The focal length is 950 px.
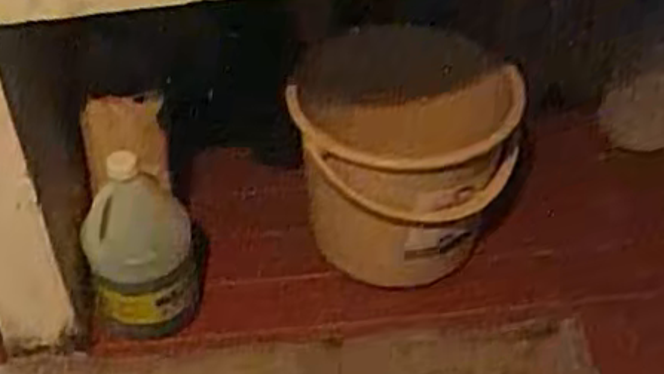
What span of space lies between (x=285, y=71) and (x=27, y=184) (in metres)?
0.372

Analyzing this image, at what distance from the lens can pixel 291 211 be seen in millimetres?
1428

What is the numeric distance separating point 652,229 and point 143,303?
88.5 cm

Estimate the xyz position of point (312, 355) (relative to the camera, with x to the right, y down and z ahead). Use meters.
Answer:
(-0.028, 0.243, 1.369)

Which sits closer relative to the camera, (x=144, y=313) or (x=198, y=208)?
(x=144, y=313)

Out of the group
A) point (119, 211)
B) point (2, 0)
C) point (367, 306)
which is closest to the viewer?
point (2, 0)

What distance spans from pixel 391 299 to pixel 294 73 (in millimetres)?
360

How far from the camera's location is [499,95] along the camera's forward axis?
1.266 metres

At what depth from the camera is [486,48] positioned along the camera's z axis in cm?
127.0

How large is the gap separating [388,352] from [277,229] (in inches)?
9.68

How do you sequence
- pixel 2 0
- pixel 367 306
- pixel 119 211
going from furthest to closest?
pixel 367 306
pixel 119 211
pixel 2 0

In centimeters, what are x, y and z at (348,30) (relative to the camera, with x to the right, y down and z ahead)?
(1.9, -18.9, 117.5)

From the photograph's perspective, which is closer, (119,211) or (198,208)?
(119,211)

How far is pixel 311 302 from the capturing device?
4.390 feet

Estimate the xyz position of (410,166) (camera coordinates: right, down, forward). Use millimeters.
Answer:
(100, -25, 1240)

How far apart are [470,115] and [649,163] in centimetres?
44.3

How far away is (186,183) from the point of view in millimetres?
1429

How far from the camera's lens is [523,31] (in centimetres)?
129.0

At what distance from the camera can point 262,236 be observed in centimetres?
144.9

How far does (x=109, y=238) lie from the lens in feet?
3.965

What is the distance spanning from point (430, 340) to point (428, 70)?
388 millimetres

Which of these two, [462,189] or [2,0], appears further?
[462,189]

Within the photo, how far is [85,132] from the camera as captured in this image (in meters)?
1.219
